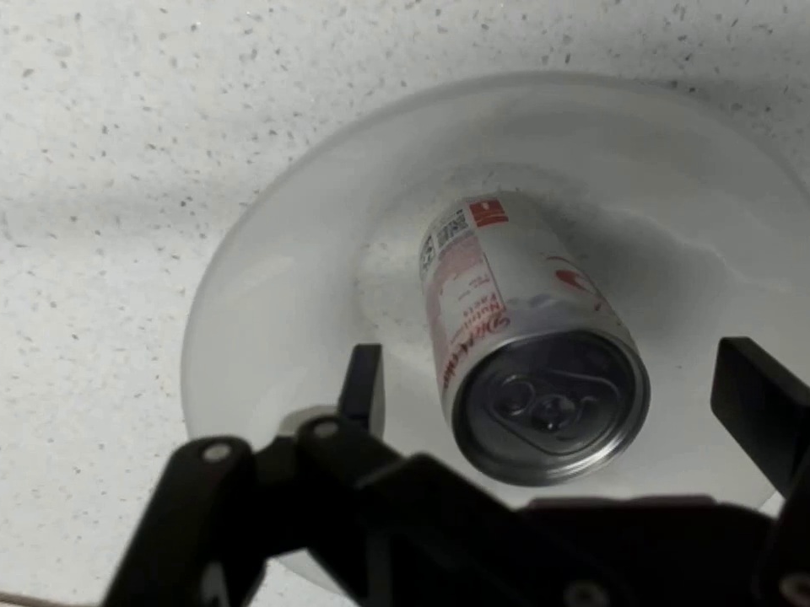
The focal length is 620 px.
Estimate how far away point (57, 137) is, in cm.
22.5
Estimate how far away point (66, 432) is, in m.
0.29
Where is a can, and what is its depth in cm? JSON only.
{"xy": [513, 286], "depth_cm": 17.4}
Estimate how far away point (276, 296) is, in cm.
19.7
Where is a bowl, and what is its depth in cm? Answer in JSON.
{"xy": [277, 286], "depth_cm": 19.6}
